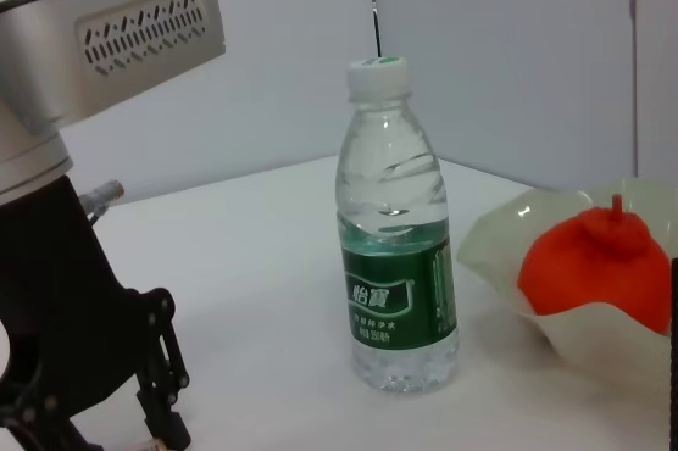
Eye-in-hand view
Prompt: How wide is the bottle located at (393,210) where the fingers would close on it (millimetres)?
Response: 57 mm

